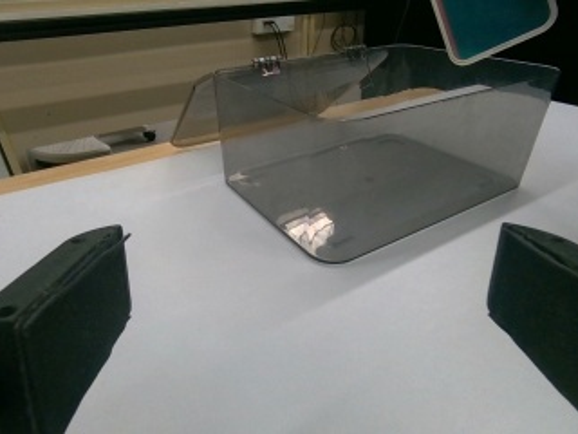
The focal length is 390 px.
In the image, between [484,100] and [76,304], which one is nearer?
[76,304]

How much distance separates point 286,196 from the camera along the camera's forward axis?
0.267 m

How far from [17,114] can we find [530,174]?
1348 mm

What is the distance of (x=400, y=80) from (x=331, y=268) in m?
0.270

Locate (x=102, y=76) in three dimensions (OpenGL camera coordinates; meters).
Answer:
(-0.612, 0.458, -1.243)

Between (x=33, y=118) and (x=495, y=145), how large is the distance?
1.336 m

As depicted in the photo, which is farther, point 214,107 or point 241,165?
point 214,107

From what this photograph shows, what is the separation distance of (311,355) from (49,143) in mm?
1365

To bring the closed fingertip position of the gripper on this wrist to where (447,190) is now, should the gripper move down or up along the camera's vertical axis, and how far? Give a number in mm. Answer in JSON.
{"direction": "up", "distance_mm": 26}

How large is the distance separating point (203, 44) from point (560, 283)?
1.486 metres

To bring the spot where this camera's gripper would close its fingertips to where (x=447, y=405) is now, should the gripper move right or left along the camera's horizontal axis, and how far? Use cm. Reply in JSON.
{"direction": "right", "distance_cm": 6.7}

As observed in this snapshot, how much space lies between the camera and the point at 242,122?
28.6cm

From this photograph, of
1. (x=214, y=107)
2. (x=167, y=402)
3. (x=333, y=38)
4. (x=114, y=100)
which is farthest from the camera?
(x=333, y=38)

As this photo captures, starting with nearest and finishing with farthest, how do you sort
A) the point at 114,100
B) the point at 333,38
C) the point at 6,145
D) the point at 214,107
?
the point at 214,107 → the point at 6,145 → the point at 114,100 → the point at 333,38

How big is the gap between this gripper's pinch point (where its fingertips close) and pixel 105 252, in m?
0.054

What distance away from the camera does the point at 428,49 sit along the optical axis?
0.397 m

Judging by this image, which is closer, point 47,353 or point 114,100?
point 47,353

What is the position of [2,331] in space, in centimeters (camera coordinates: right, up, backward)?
(-4.2, -1.7, -5.4)

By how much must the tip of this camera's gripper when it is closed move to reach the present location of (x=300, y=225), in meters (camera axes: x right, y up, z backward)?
(0.005, 0.002, -0.151)

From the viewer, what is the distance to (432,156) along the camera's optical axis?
25.9 centimetres

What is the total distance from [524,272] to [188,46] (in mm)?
1464

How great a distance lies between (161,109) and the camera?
140.9 cm

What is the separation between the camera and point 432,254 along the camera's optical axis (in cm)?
27.3

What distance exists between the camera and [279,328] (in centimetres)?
21.5

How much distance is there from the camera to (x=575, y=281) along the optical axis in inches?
2.92

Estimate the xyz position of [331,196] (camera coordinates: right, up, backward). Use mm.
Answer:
(24, 12, -232)

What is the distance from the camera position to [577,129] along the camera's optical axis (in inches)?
18.91
